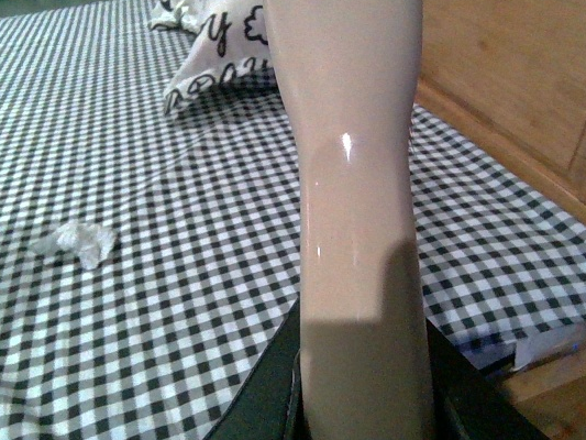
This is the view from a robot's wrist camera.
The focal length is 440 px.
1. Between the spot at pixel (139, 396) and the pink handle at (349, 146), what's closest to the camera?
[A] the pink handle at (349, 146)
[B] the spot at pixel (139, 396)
A
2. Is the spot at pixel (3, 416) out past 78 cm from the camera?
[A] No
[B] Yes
A
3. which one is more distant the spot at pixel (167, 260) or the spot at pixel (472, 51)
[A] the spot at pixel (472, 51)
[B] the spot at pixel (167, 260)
A
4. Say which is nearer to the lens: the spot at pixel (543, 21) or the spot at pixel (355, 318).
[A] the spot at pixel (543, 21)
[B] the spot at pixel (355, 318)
B
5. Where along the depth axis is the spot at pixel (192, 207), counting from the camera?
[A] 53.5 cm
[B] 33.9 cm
A
